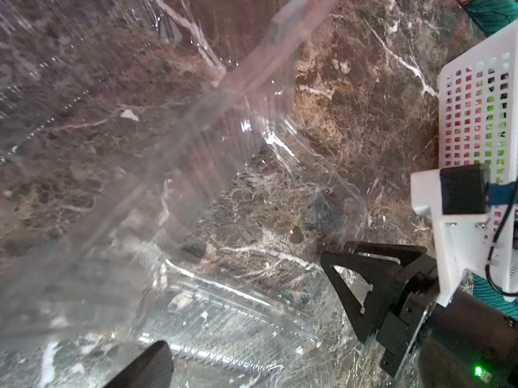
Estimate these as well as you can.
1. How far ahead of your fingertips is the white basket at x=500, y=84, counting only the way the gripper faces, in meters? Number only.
0.265
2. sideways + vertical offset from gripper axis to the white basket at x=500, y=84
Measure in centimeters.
24.6 right, then 7.7 up
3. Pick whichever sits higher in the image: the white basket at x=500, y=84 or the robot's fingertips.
the white basket at x=500, y=84
